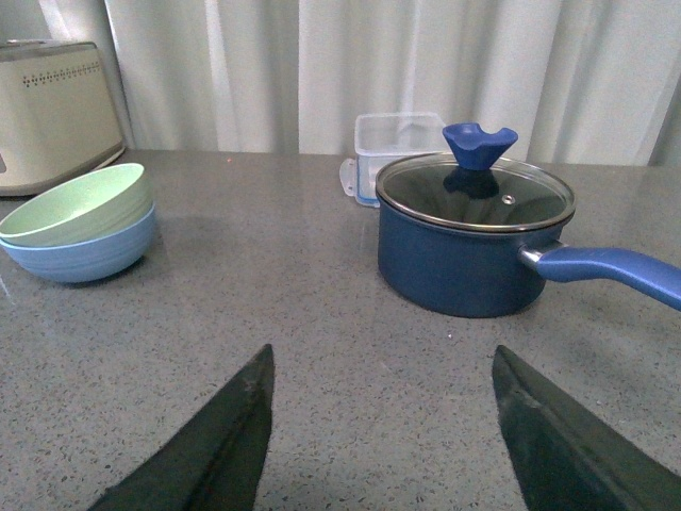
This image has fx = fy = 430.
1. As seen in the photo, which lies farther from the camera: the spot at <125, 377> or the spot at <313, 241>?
The spot at <313, 241>
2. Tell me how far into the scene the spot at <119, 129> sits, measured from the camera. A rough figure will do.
~29 in
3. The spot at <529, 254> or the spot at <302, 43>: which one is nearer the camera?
The spot at <529, 254>
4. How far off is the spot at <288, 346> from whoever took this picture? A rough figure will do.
~13 in
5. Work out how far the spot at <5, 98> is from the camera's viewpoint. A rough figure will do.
~20 in
